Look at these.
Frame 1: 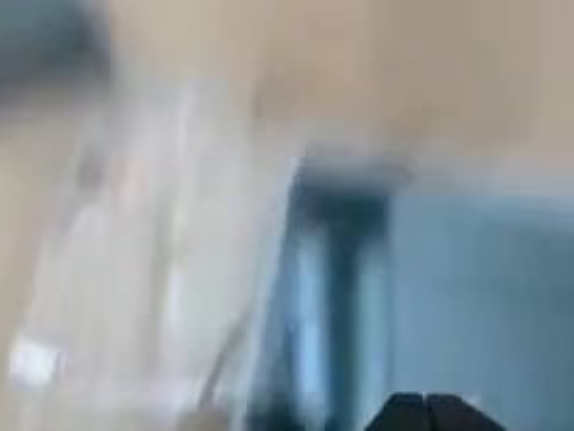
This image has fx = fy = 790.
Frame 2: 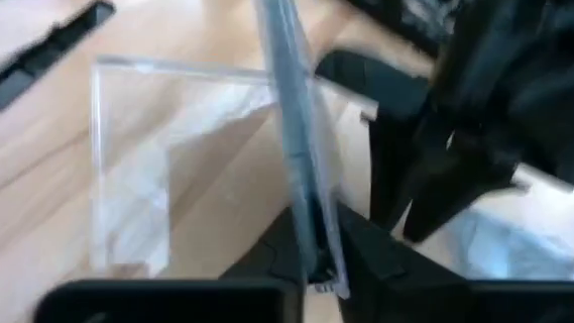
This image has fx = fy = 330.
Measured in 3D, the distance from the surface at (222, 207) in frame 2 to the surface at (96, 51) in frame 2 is 129 mm.
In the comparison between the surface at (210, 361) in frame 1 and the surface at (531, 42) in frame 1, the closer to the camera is the surface at (210, 361) in frame 1.
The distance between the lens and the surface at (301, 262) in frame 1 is 209 mm.
